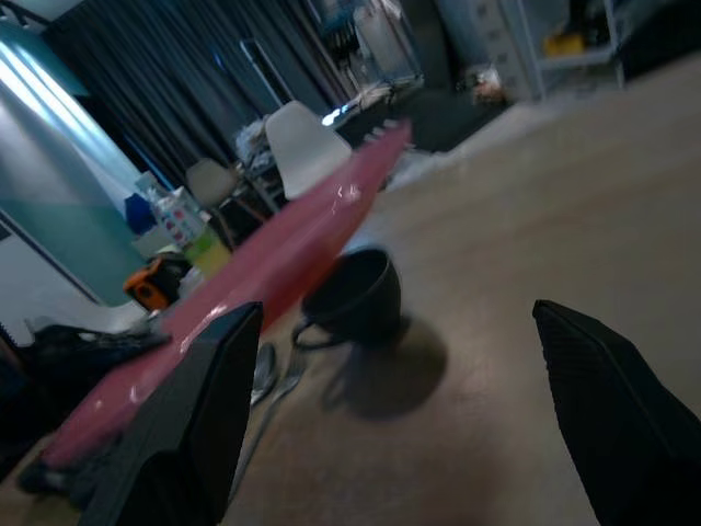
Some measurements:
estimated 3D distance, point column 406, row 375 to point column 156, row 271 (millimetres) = 602
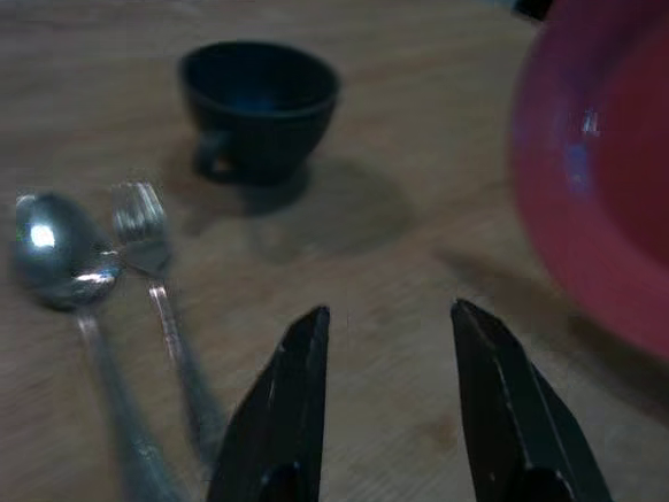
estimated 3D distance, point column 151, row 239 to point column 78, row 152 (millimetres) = 99
